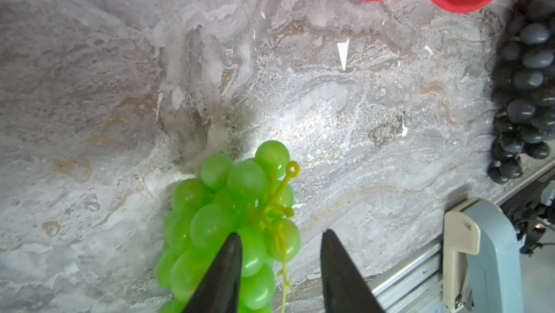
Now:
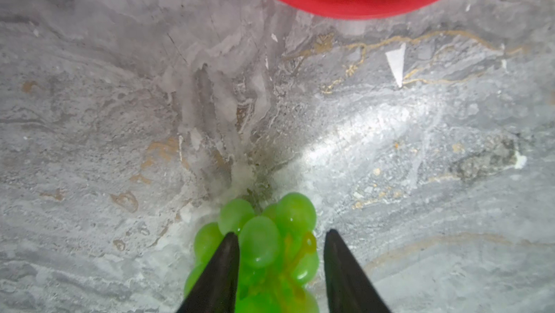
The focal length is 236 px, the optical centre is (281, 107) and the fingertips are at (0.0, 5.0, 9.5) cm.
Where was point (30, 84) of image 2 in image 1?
out of view
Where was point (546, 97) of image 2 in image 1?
[417, 88]
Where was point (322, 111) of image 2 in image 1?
[292, 82]
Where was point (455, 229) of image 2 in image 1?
[369, 183]
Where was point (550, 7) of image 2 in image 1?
[419, 32]
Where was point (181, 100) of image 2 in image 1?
[169, 56]
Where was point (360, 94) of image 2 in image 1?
[319, 72]
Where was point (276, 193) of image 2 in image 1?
[247, 155]
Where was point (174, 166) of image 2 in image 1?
[148, 126]
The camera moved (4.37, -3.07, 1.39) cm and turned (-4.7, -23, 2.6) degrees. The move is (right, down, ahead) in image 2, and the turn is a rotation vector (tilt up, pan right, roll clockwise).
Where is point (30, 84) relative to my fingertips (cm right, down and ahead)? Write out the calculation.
Same point in image 1: out of view, so can't triangulate
Depth by eye ≈ 11.8 cm
Right of the camera = (x - centre x) · depth / focal length = (30 - 281) · 11.8 / 236 = -12.6 cm
Down from the camera = (y - centre y) · depth / focal length = (84 - 107) · 11.8 / 236 = -1.2 cm
From the fingertips = (right, down, depth) - fingertips = (-12.6, -1.2, 11.8) - (0.0, 5.0, 9.5) = (-12.6, -6.2, 2.3) cm
Would the fingertips close on that exact spot? no
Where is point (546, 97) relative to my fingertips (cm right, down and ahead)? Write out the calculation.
Same point in image 1: (417, 88)
Lens distortion: small
With the camera's turn undone = (417, 88) rotated by (4.7, 23, -2.6) degrees = (595, 43)
Disparity in y = 43 - 97 = -54 px
Pixels from centre = 43 - 107 = -64 px
Depth = (focal length · move down - pixels from centre · move ahead) / disparity = (236 · (-3.07) - (-64) · 1.39) / (-54) = (-724.52 - (-88.96)) / (-54) = -635.56 / (-54) = 11.8 cm
Right of the camera = (x - centre x) · depth / focal length = (546 - 281) · 11.8 / 236 = 13.2 cm
Down from the camera = (y - centre y) · depth / focal length = (97 - 107) · 11.8 / 236 = -0.5 cm
From the fingertips = (right, down, depth) - fingertips = (13.2, -0.5, 11.8) - (0.0, 5.0, 9.5) = (13.2, -5.5, 2.3) cm
Would the fingertips close on that exact spot? no
